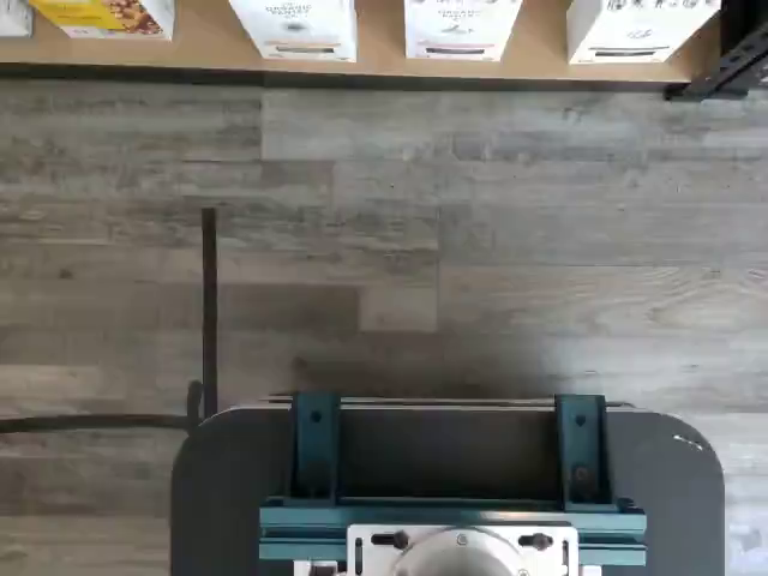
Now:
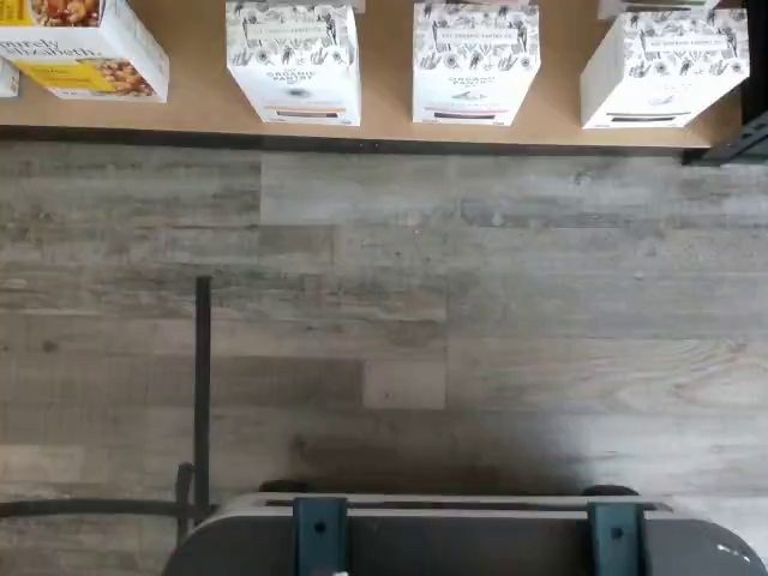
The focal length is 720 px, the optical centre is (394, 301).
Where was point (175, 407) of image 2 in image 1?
[185, 330]
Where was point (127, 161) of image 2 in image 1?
[135, 98]
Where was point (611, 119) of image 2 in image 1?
[594, 54]
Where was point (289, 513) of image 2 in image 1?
[289, 406]
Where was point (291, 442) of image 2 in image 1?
[292, 362]
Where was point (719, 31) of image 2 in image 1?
out of view
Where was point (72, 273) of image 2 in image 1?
[86, 204]
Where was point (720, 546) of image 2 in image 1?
[676, 436]
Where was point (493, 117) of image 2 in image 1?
[482, 51]
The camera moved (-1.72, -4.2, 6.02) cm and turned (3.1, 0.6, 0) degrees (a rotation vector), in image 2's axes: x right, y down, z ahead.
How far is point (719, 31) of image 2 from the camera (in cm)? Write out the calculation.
Match in image 1: out of view, so can't triangulate
Estimated depth ≈ 69.6 cm
